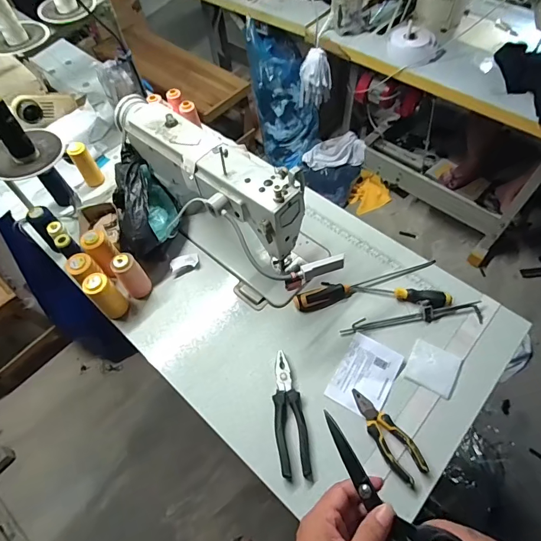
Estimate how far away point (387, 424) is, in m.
0.610
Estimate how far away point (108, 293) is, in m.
0.694
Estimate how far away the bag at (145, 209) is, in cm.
82.0
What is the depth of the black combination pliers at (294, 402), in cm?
64.6
